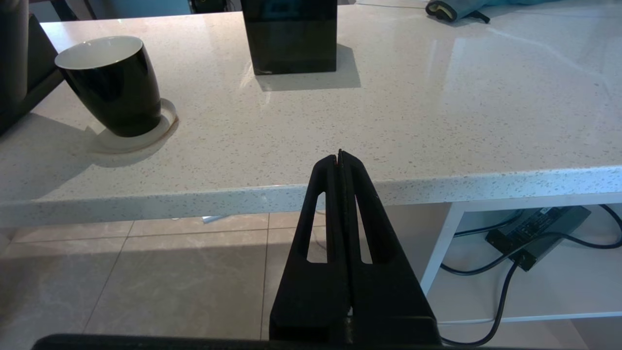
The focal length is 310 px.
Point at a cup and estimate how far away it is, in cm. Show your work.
Location: (113, 88)
Edges: (95, 39), (128, 137)
Span in pixels = √((128 − 95)² + (137 − 39)²) = 103 px
True span ≈ 11.9 cm
Distance = focal length × true span ÷ span in pixels = 310 × 11.9 ÷ 103 = 35.8 cm
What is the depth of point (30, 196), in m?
0.31
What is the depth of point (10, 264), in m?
1.16
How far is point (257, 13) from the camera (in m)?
0.42
